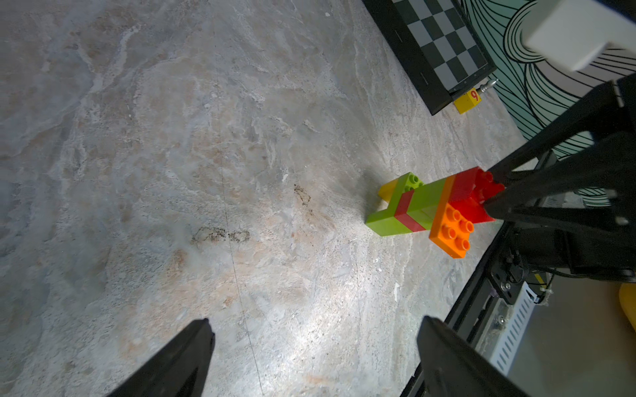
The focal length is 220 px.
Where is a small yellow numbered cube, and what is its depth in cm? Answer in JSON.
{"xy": [469, 100], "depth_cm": 41.0}
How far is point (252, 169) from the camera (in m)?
0.262
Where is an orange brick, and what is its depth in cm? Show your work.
Location: (451, 229)
Edges: (434, 217), (470, 246)
Span in the image = √((470 - 434)² + (246 - 217)²) = 46 px
Actual span ≈ 4.0 cm
Distance from the camera = focal length × actual span / span in the image = 220 × 4.0 / 46 = 19.1 cm
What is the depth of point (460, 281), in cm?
34.7
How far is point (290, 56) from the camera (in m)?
0.314
